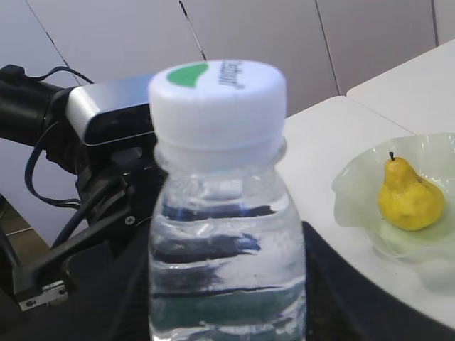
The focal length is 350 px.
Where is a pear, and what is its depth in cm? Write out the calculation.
Pixel: (409, 200)
Opposite edges: (386, 218), (421, 177)
Apparent size = sqrt((421 - 386)^2 + (218 - 177)^2) = 54 px
Physical size: about 6.4 cm
Distance = focal length * physical size / apparent size = 350 * 6.4 / 54 = 41.5 cm
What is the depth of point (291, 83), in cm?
125.1
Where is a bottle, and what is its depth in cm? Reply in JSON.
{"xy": [228, 273], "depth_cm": 8.0}
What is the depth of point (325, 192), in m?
0.564
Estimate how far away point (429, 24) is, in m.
1.270
